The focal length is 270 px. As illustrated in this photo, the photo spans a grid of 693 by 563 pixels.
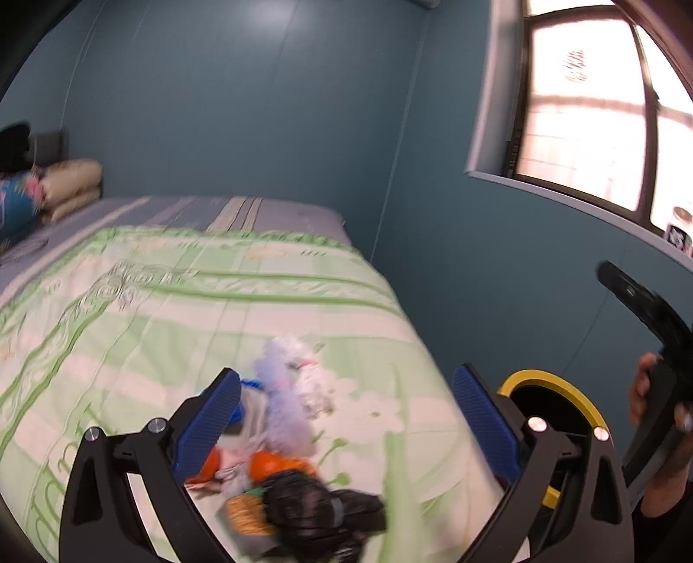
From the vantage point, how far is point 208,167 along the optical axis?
1376 mm

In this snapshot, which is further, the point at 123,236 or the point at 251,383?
the point at 123,236

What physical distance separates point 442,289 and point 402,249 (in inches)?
18.03

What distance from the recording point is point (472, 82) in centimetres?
76.6

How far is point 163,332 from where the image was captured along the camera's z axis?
0.349 meters

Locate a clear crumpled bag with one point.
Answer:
(295, 381)

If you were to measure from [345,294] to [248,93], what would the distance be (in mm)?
1506

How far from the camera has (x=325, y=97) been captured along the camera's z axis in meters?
1.289

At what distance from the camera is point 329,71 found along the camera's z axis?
1.198m

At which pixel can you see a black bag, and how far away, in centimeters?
(321, 511), 13.4 centimeters

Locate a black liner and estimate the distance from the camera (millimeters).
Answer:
(550,403), 359 millimeters

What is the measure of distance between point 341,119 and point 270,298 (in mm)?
1403

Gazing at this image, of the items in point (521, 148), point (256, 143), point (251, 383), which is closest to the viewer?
point (251, 383)

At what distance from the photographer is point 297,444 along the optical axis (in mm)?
226

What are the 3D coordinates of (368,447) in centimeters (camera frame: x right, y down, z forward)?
(2.4, 16.5, 25.3)

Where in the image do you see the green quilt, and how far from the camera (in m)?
[182, 321], 0.383 m

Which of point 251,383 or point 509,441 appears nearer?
point 509,441

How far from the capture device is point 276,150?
1412mm

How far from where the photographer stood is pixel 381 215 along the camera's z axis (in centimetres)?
173.6

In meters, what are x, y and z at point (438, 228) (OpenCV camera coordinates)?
(0.396, -0.285, 1.071)

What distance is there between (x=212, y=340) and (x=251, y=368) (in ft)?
0.279
